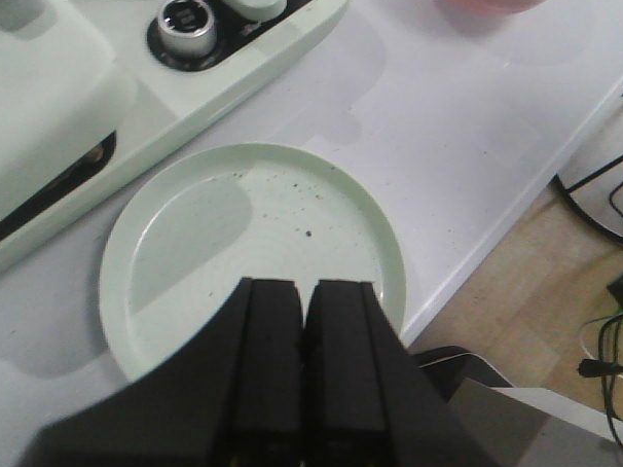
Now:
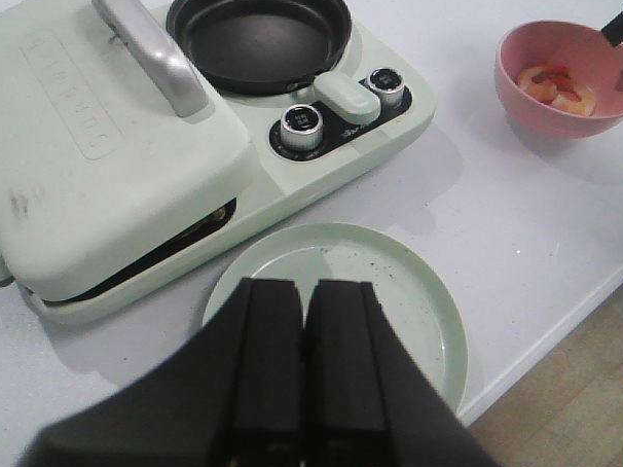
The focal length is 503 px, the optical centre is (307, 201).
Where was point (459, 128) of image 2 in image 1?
[379, 9]
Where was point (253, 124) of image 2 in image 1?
[121, 27]
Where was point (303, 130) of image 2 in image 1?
[190, 31]
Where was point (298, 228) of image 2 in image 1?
[203, 155]
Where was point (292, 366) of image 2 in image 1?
on the gripper
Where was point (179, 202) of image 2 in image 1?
[29, 152]
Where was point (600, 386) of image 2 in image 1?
[511, 245]
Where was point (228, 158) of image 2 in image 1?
[89, 85]
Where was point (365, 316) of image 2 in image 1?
on the gripper
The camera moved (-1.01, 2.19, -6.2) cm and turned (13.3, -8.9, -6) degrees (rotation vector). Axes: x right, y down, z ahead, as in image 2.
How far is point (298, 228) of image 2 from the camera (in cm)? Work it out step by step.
Same point in image 1: (203, 155)
Lens distortion: small
Corrected for the turn = (203, 155) rotated by (-13.3, 8.9, 6) degrees = (282, 266)
Parallax in y = 266 − 228 = 38 px
Pixels from centre = 266 − 201 = 65 px
Depth = (focal length × move down − pixels from centre × move ahead) / parallax = (503 × 2.19 − 65 × (-6.2)) / 38 = (1101.57 − (-403)) / 38 = 1504.57 / 38 = 39.6 cm
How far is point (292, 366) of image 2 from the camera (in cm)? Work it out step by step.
Same point in image 1: it moves with the camera, so can't triangulate
Depth by eye ≈ 8.4 cm
